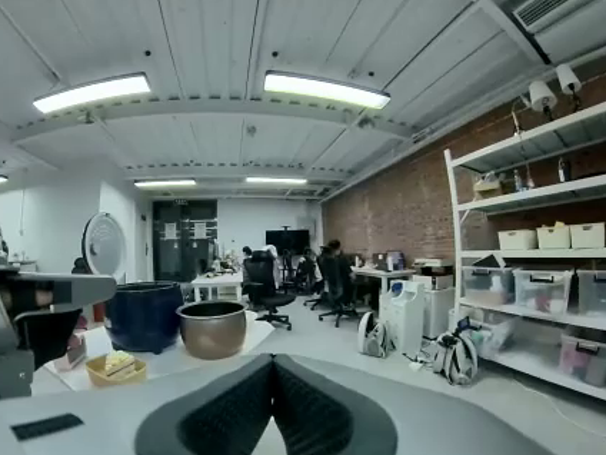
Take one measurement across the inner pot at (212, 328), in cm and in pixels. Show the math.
Actual span ≈ 20.1 cm
Edges: (180, 330), (246, 330)
Span in pixels = 246 - 180 = 66 px
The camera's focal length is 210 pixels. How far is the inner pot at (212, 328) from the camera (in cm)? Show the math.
Distance from the camera = focal length * actual span / span in pixels = 210 * 20.1 / 66 = 64.0 cm
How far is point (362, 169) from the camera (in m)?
4.365
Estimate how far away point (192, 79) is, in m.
1.810
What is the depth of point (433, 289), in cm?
211.4
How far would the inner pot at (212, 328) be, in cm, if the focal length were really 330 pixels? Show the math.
Distance from the camera = focal length * actual span / span in pixels = 330 * 20.1 / 66 = 100.5 cm
